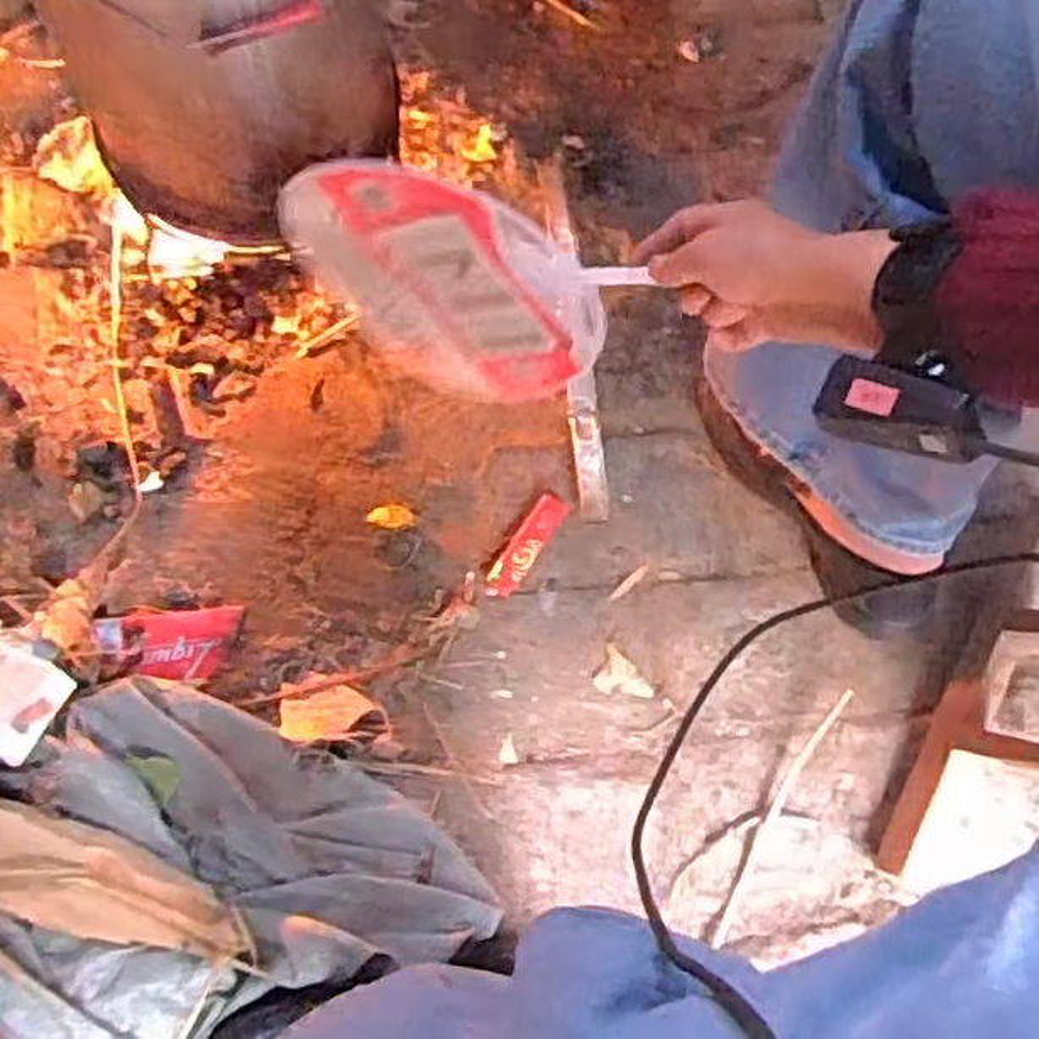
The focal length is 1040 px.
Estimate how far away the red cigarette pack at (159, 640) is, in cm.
76.8
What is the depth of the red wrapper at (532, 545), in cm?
81.1
